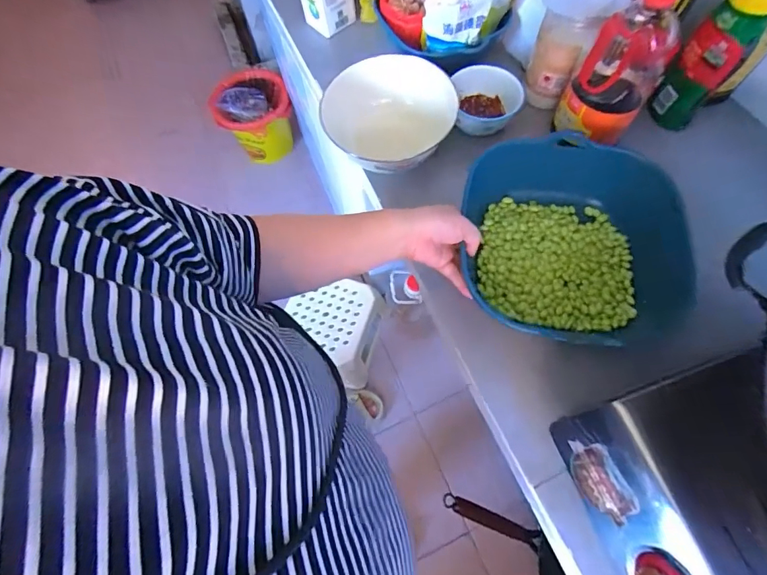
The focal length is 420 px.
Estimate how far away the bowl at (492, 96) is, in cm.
67.6
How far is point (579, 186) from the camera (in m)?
0.477
